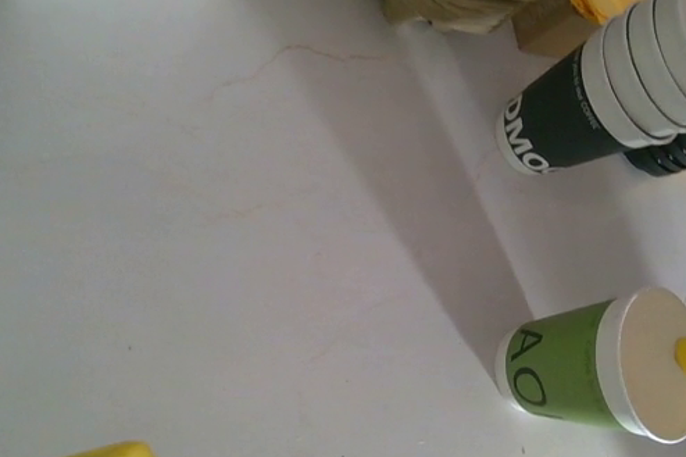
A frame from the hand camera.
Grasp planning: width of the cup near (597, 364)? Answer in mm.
74 mm
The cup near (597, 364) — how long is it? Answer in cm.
10.7 cm
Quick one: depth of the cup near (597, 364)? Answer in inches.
11.6 in
